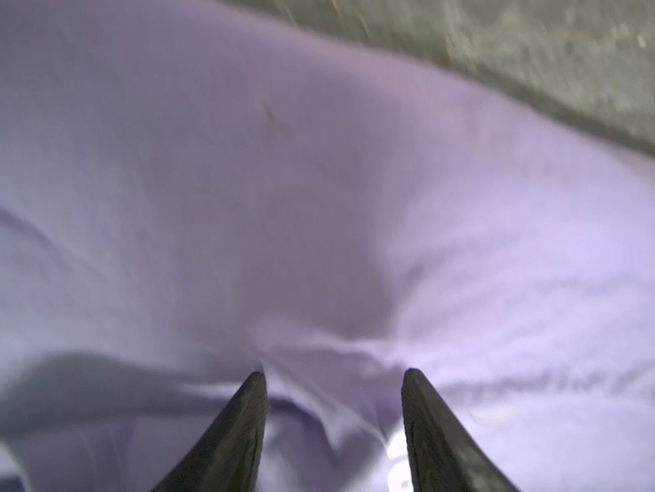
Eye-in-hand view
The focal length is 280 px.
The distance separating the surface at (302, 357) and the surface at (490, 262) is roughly eight centimetres.
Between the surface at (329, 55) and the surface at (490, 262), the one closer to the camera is the surface at (329, 55).
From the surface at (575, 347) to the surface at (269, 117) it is sixteen centimetres.
